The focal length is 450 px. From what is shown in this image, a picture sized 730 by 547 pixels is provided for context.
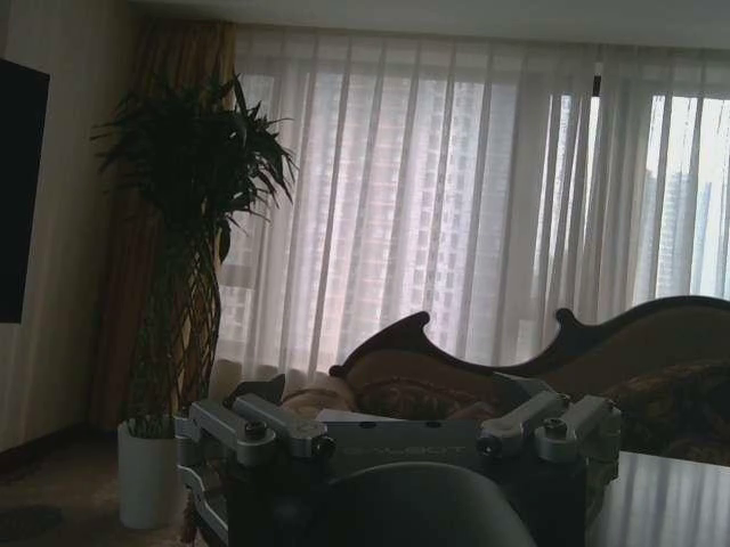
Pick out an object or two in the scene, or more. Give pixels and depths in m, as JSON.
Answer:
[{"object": "tall plant", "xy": [188, 228], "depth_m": 1.729}]

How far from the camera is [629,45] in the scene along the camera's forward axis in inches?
91.92

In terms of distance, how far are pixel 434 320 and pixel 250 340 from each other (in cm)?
101.0

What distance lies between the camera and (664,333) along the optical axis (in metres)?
1.656

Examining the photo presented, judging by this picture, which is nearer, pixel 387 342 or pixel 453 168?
pixel 387 342

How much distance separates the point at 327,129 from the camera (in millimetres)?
2464

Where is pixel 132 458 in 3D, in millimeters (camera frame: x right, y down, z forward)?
(-847, 654, 1625)

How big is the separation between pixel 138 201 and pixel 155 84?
1.965 feet

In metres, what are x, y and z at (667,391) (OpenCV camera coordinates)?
(0.991, 0.367, 1.457)

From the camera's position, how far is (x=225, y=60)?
2.408 meters

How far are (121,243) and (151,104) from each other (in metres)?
1.005

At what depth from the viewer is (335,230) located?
243.7 centimetres

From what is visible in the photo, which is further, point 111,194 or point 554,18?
point 111,194

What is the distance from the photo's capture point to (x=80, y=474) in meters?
1.975

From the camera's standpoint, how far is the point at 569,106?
7.703 ft

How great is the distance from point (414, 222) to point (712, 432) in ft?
4.977

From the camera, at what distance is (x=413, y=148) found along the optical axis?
7.906ft
